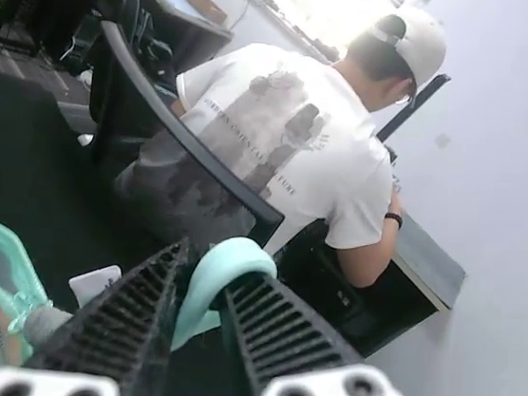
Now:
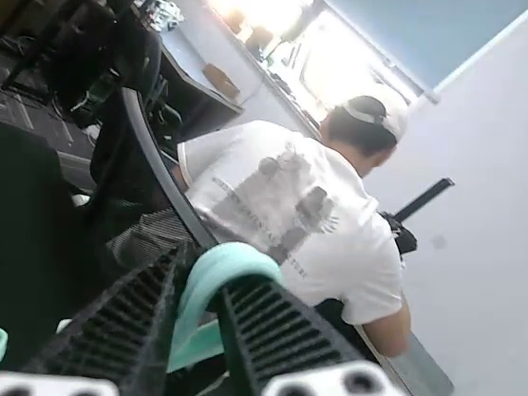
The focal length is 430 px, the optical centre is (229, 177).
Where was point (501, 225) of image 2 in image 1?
[501, 115]
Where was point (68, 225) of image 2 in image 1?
[76, 163]
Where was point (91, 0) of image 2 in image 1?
out of view
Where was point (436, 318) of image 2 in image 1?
[441, 213]
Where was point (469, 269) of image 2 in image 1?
[471, 162]
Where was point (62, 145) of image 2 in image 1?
[59, 95]
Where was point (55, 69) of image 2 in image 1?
[36, 19]
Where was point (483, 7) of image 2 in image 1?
out of view
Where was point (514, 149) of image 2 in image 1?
[510, 36]
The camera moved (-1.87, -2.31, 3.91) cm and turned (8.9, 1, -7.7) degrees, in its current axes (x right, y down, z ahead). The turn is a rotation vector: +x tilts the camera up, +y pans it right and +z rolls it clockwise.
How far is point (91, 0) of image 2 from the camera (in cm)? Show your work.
Match in image 1: out of view, so can't triangulate
Estimated depth ≈ 194.1 cm
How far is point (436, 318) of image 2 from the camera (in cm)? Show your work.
Match in image 1: (441, 213)
Lens distortion: small
Without the rotation = (441, 213) rotated by (-8.9, -1, 7.7) degrees = (427, 310)
Shift in x = 427 - 436 = -9 px, too small to triangulate
Estimated depth ≈ 181.7 cm
